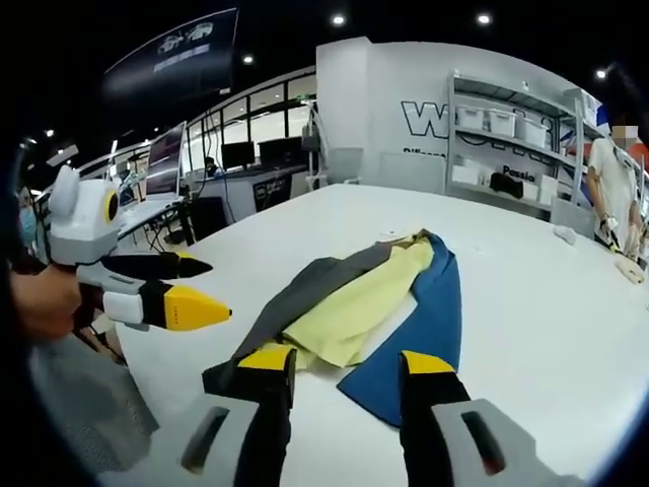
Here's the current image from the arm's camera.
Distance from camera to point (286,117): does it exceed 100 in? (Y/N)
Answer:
Y
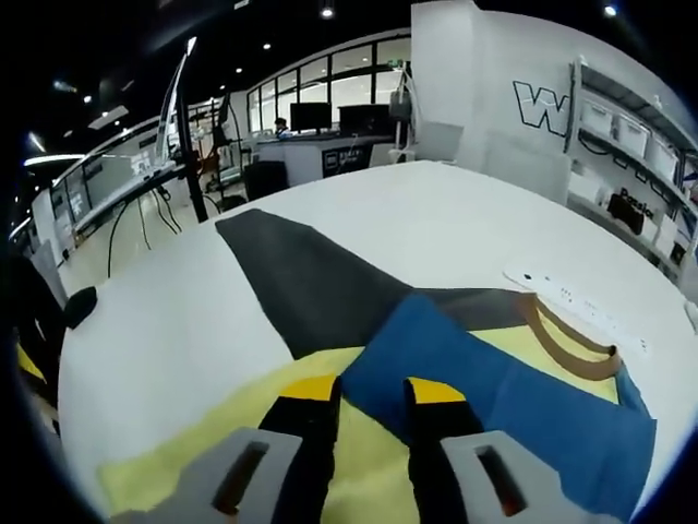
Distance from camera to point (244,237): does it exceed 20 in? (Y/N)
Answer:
N
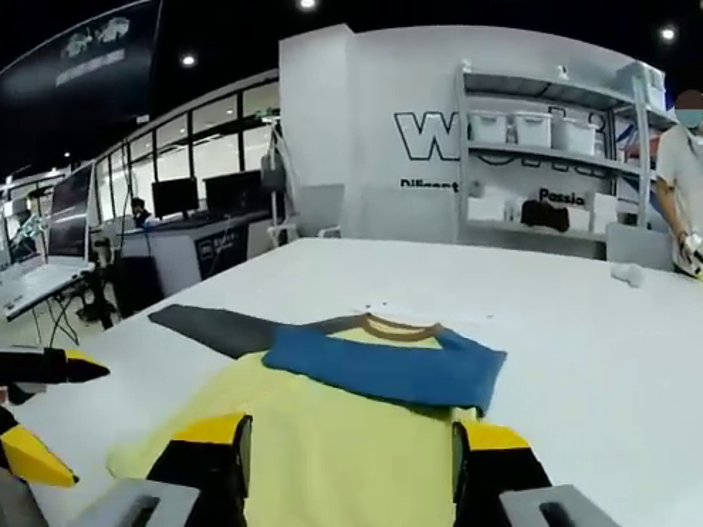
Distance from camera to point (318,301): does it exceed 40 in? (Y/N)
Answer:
N
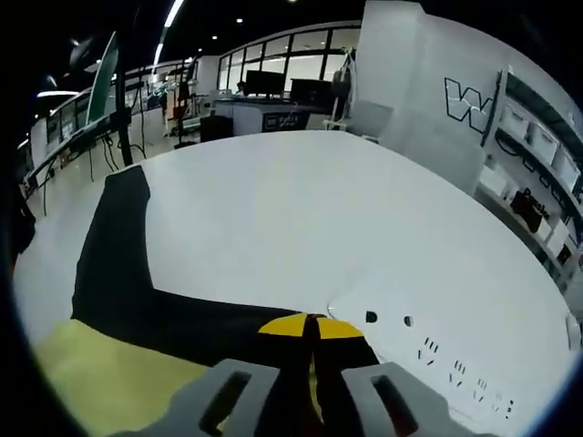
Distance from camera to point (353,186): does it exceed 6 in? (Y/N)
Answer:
Y
